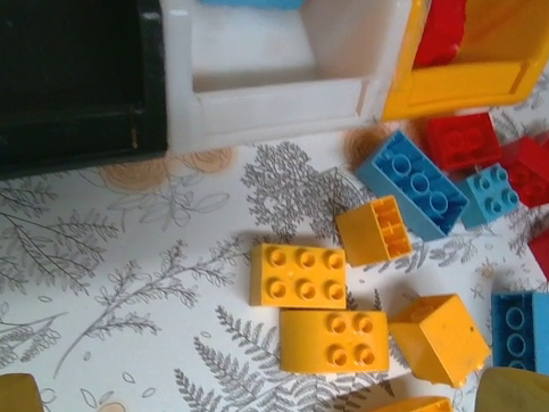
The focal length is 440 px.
Operator: If I pad the canvas so the black container at (21, 46) ends up centred, which side needs no padding, right or left?
Robot: right
Operator: The orange-yellow container at (476, 81) sits toward which compass direction, east or west, if this photo was taken with the camera level and looking south?
Robot: west
